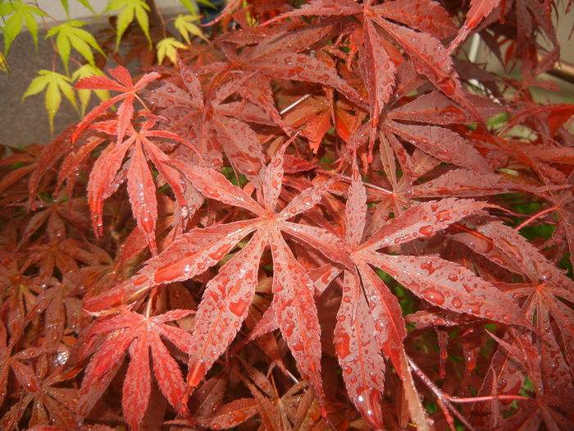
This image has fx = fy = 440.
- Can the hand, opened 1 inch, get around the palmate leaf at (242,271)? (Y/N)
- N
- I want the one farther from the camera, the palmate leaf at (242,271) or the leaf stem at (534,217).
- Looks like the leaf stem.
- What is the Euclidean distance between the leaf stem at (534,217) and the palmate leaf at (242,271)?
- Around 4.2 inches.
